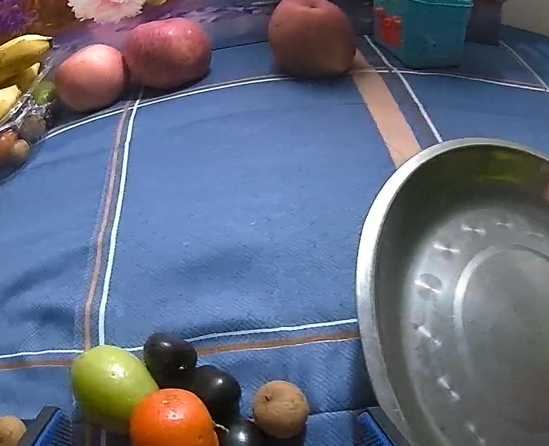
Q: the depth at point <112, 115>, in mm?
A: 313 millimeters
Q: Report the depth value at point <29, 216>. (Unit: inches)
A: 9.9 inches
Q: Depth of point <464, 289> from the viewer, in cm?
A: 19.3 centimeters
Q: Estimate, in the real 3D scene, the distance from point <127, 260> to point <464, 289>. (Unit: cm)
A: 20.3 centimeters
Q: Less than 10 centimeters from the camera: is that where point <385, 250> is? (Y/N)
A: N
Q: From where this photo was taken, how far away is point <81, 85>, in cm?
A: 29.7 centimeters
